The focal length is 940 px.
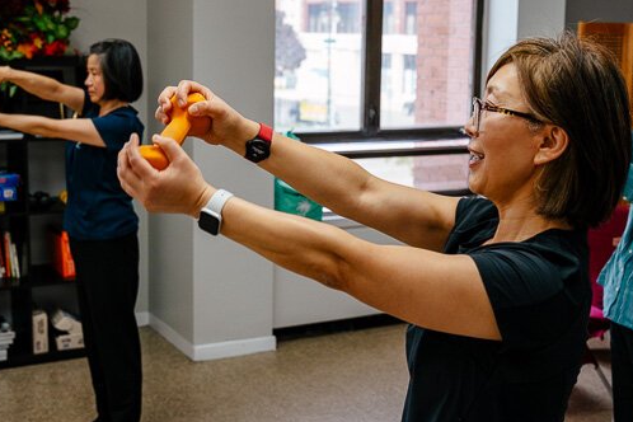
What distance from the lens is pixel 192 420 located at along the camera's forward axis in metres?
4.26

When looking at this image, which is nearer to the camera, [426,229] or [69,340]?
[426,229]

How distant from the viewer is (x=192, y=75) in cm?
473

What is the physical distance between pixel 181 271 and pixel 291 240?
383 centimetres

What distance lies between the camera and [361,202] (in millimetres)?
1785

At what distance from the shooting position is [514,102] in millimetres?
1436

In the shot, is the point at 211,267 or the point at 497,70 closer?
the point at 497,70

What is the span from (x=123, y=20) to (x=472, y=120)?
399 centimetres

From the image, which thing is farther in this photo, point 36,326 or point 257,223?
point 36,326

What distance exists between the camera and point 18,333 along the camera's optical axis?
194 inches

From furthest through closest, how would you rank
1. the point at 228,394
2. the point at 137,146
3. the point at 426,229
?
the point at 228,394, the point at 426,229, the point at 137,146

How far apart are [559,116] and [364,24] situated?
437cm

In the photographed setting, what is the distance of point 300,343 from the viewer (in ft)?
17.4

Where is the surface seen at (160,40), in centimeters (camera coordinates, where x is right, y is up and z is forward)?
(-84, 93, 510)

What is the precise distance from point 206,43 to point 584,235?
3482 millimetres

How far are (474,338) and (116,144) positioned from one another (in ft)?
8.59

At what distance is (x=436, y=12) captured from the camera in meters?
5.88

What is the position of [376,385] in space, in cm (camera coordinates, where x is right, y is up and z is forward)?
(30, -86, 467)

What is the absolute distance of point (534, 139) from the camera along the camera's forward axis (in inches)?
56.1

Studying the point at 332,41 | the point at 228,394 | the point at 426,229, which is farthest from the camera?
the point at 332,41

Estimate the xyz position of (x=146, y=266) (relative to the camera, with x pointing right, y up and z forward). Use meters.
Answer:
(-0.98, -0.32, 5.52)

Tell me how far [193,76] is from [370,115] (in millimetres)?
1398

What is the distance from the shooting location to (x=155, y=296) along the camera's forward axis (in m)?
5.45
